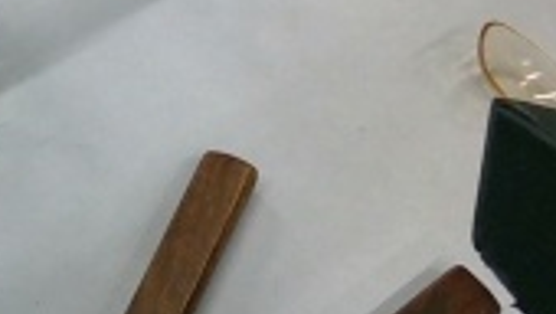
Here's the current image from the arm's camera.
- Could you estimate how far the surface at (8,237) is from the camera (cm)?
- I'd say 18.1cm.
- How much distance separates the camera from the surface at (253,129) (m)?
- Maybe 0.215m.
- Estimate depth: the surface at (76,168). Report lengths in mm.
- 196mm, roughly.
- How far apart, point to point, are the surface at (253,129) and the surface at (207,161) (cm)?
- The distance is about 2.5cm.
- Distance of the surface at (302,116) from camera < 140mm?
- No.
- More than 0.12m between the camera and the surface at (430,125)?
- Yes.
